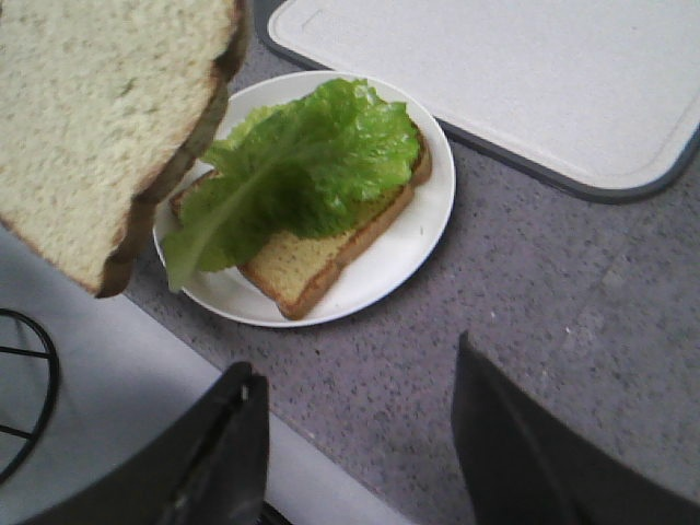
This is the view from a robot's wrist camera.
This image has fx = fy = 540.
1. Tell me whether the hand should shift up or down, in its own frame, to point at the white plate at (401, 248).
down
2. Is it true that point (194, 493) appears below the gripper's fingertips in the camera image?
Yes.
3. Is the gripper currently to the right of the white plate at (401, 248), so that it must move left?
No.
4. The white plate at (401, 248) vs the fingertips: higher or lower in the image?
Higher.
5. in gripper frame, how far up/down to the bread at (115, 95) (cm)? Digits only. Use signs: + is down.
-5.4
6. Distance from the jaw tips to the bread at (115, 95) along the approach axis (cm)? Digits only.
10.2
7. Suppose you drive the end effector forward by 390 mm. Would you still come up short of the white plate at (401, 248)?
No.
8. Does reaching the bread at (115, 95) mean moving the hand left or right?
left
